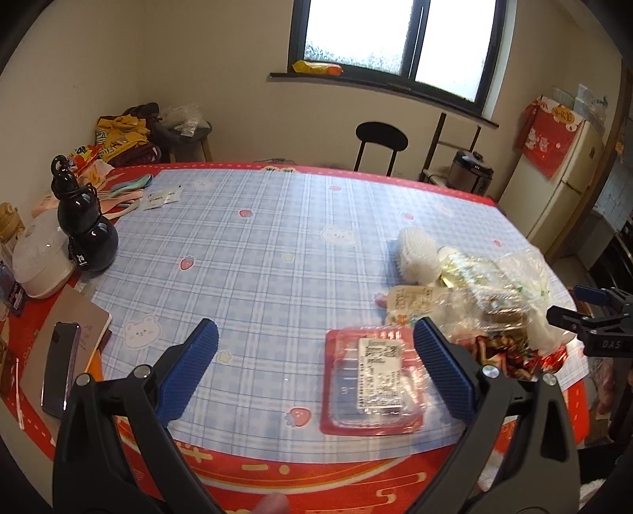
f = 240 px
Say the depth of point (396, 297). approx. 33.1 cm
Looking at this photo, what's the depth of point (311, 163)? approx. 138.4 cm
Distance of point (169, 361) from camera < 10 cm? yep
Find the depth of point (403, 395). approx. 22.9 cm
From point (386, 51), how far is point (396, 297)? approx. 145.2 cm
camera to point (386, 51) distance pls approx. 101.7 cm
